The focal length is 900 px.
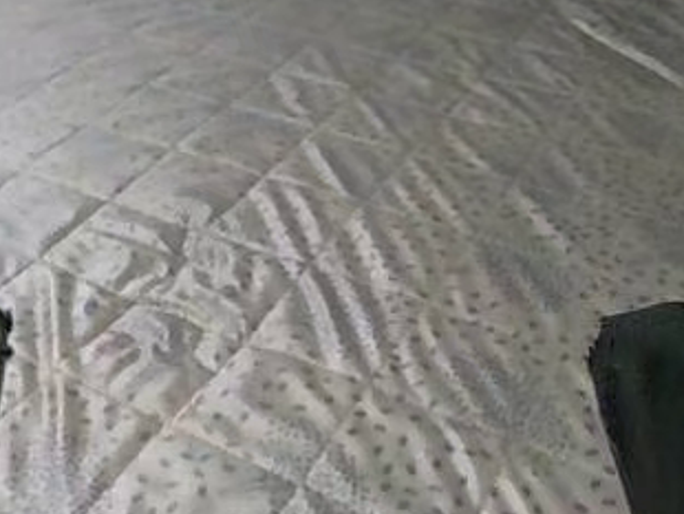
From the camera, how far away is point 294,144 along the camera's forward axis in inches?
32.64

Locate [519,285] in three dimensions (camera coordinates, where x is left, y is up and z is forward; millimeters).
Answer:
(-131, -22, 693)

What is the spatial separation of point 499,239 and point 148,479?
0.35 m

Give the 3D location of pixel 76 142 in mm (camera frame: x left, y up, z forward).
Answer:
(246, 106, 810)

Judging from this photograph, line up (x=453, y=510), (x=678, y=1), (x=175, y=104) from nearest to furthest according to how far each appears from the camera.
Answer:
(x=453, y=510), (x=175, y=104), (x=678, y=1)

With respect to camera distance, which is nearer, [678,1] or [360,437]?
[360,437]

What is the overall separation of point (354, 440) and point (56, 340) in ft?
0.72

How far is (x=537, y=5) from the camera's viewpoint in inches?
43.44

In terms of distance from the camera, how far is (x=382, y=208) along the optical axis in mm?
760

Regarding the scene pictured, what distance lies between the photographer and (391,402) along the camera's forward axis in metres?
0.59

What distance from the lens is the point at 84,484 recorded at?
0.52m

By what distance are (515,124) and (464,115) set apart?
48mm

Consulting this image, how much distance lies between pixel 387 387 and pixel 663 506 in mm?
507

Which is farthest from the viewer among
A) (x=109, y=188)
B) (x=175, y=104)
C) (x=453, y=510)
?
(x=175, y=104)

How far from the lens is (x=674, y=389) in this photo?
0.09m

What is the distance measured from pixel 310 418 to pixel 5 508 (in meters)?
0.19

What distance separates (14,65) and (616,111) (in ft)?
2.00

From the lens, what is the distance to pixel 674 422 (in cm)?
9.2

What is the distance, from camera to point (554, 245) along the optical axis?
73.6cm

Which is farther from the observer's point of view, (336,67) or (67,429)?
(336,67)

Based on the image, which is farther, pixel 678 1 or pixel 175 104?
pixel 678 1

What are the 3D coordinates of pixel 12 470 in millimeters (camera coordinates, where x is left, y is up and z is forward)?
(199, -130, 519)

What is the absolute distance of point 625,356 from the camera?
103mm
